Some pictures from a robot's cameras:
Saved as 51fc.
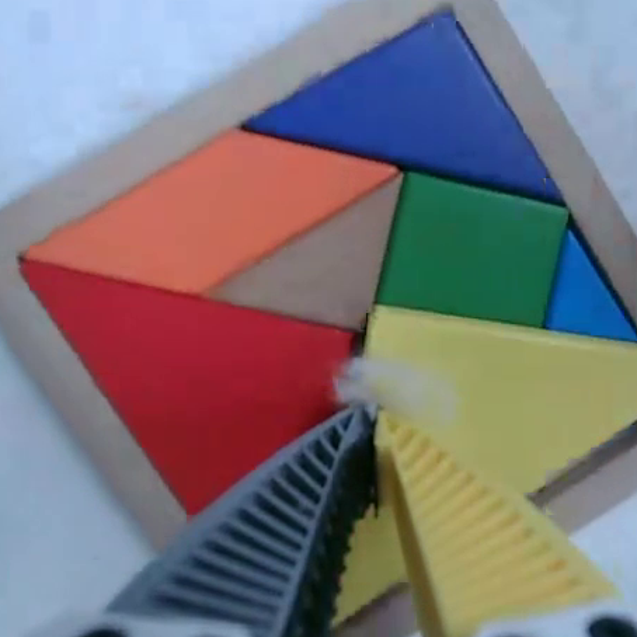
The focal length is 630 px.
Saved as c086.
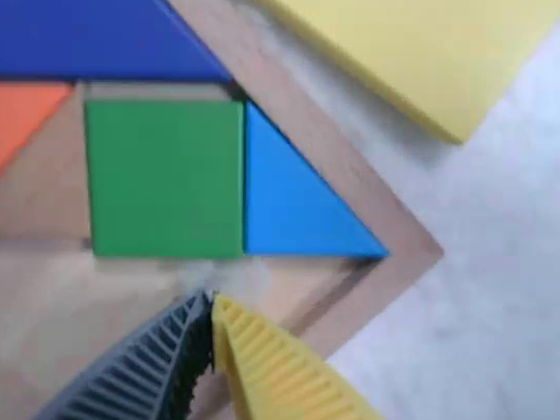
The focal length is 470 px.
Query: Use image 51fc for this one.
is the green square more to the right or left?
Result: Right.
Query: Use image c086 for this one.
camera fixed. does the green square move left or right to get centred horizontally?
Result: Right.
